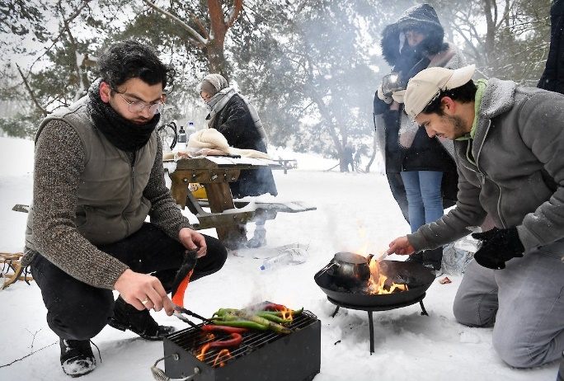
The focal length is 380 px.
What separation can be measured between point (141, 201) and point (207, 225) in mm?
1734

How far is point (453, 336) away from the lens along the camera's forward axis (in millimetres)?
2582

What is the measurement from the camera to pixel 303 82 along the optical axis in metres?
21.1

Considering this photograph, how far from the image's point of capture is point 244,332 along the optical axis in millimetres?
1878

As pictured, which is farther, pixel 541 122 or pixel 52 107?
pixel 52 107

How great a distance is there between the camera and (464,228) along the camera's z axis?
2.79m

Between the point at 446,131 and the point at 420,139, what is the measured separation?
1.34 metres

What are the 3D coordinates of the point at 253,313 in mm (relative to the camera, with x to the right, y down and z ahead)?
(-151, 654, 2008)

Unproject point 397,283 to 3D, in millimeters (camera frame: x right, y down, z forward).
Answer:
(872, 704, 2869)

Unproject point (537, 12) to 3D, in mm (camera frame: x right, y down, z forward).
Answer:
(7585, -5281, 11242)

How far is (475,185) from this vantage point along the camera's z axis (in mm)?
2656

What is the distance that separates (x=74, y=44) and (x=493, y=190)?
14.1 meters

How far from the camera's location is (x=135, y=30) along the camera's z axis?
1240 cm

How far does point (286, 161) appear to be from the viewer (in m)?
5.86

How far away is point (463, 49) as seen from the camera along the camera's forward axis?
18297 millimetres

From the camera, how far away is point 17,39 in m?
12.2

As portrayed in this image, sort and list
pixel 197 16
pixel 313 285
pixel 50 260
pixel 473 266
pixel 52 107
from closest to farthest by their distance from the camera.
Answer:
pixel 50 260 → pixel 473 266 → pixel 313 285 → pixel 197 16 → pixel 52 107

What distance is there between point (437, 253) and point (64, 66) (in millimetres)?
14265

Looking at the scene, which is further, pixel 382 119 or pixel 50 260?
pixel 382 119

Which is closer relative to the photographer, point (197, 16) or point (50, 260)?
point (50, 260)

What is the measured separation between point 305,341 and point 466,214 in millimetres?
1574

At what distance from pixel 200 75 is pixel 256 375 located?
45.8 ft

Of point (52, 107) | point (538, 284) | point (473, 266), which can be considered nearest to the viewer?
point (538, 284)
